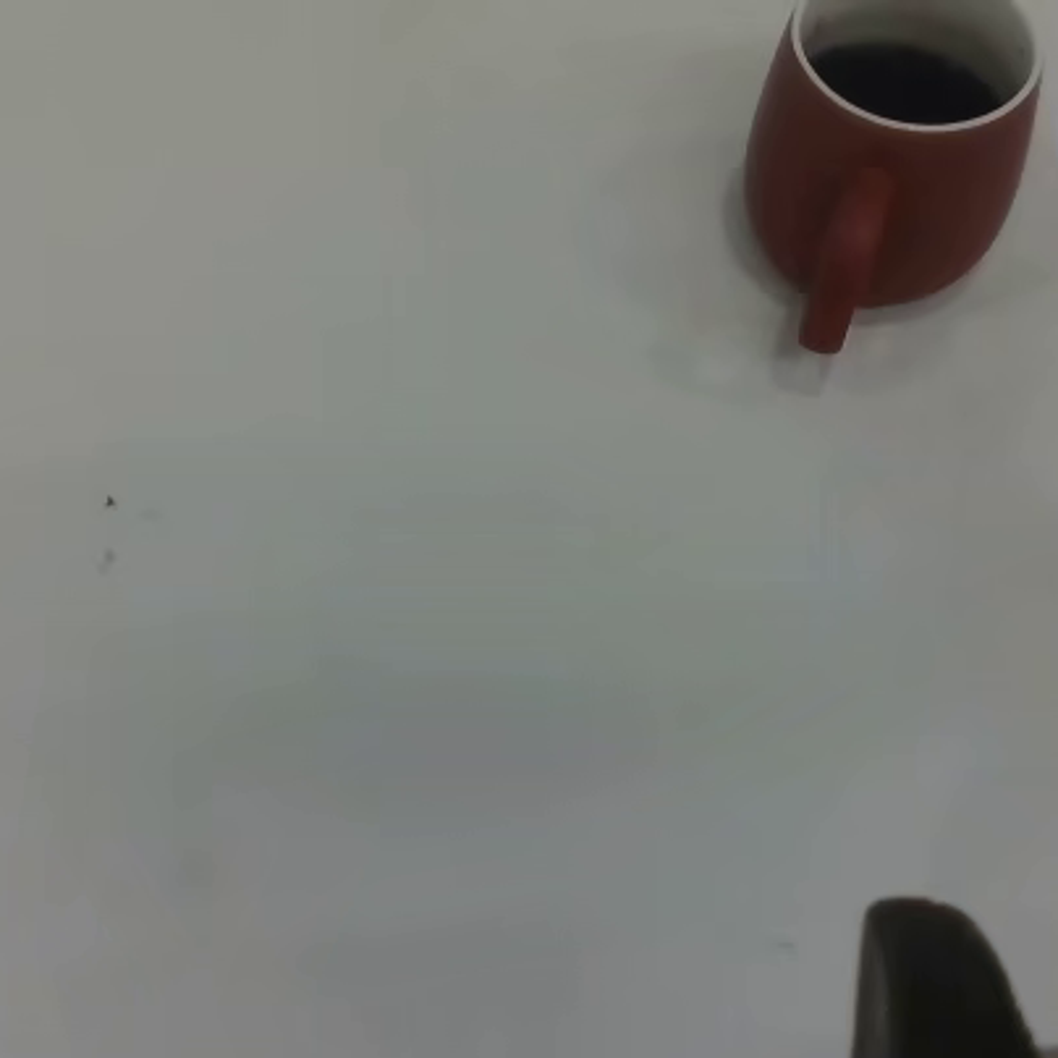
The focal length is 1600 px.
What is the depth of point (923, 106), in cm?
55.6
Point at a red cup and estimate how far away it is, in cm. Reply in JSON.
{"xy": [870, 208], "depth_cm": 51.2}
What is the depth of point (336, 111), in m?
0.616
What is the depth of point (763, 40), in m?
0.633
